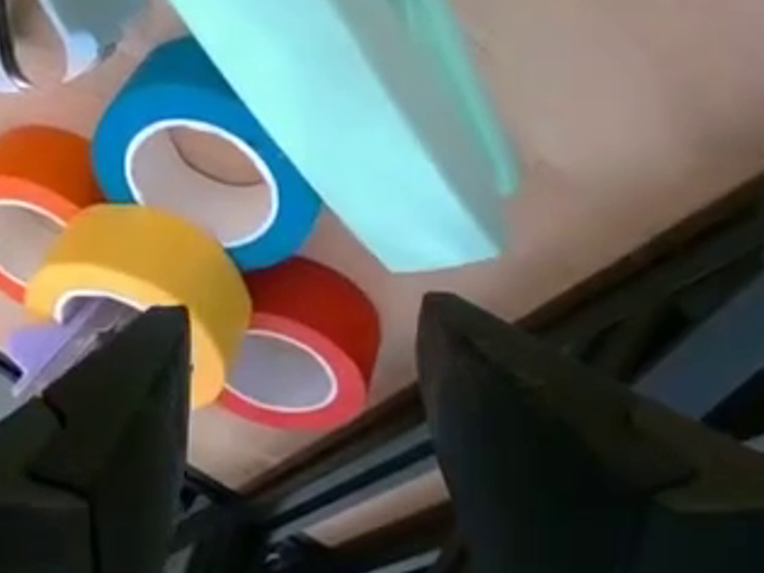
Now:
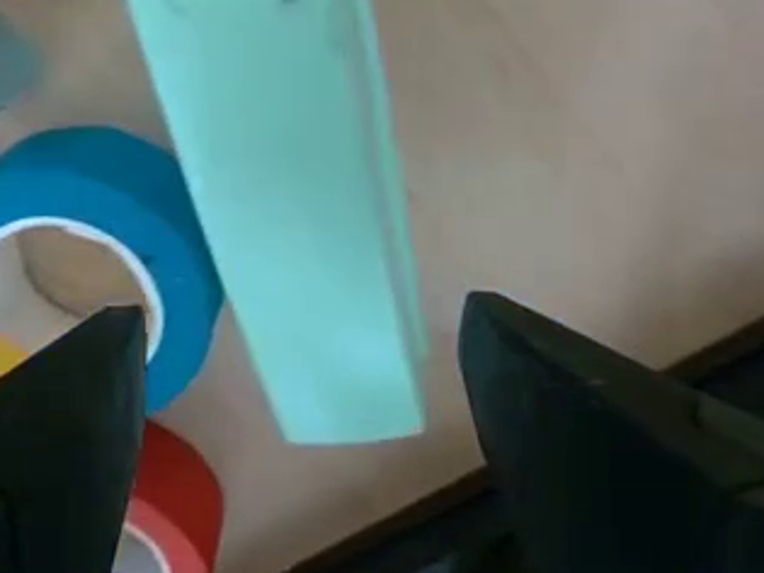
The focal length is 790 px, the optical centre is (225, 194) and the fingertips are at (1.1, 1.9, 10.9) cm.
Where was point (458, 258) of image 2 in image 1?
[531, 95]
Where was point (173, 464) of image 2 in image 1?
[320, 288]
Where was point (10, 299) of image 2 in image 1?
[165, 179]
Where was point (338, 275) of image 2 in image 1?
[379, 151]
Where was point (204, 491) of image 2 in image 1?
[353, 310]
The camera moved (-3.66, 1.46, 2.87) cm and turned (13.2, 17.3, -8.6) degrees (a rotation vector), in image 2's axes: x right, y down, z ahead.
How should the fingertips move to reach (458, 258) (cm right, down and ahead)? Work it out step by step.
Same point in image 1: (531, 95)
Lens distortion: small
With the camera's turn undone = (531, 95) rotated by (-13.2, -17.3, 8.6) degrees = (276, 306)
Parallax in x = 276 − 458 = -182 px
Pixels from centre = 276 − 225 = 51 px
Depth = (focal length × move right − pixels from centre × move ahead) ÷ parallax = (790 × (-3.66) − 51 × 2.87) ÷ (-182) = (-2891.4 − 146.37) ÷ (-182) = -3037.77 ÷ (-182) = 16.7 cm
Right of the camera = (x − centre x) × depth ÷ focal length = (458 − 225) × 16.7 ÷ 790 = 4.9 cm
Down from the camera = (y − centre y) × depth ÷ focal length = (258 − 194) × 16.7 ÷ 790 = 1.4 cm
Offset = (right, down, depth) − fingertips = (4.9, 1.4, 16.7) − (1.1, 1.9, 10.9) = (3.8, -0.5, 5.8) cm
Between the fingers? no
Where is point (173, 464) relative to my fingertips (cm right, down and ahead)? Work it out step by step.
Same point in image 1: (320, 288)
Lens distortion: small
With the camera's turn undone = (320, 288) rotated by (-13.2, -17.3, 8.6) degrees = (47, 480)
Parallax in x = 47 − 173 = -126 px
Pixels from centre = 47 − 225 = -178 px
Depth = (focal length × move right − pixels from centre × move ahead) ÷ parallax = (790 × (-3.66) − (-178) × 2.87) ÷ (-126) = (-2891.4 − (-510.86)) ÷ (-126) = -2380.54 ÷ (-126) = 18.9 cm
Right of the camera = (x − centre x) × depth ÷ focal length = (173 − 225) × 18.9 ÷ 790 = -1.2 cm
Down from the camera = (y − centre y) × depth ÷ focal length = (464 − 194) × 18.9 ÷ 790 = 6.5 cm
Offset = (right, down, depth) − fingertips = (-1.2, 6.5, 18.9) − (1.1, 1.9, 10.9) = (-2.3, 4.6, 8.0) cm
Between the fingers? no
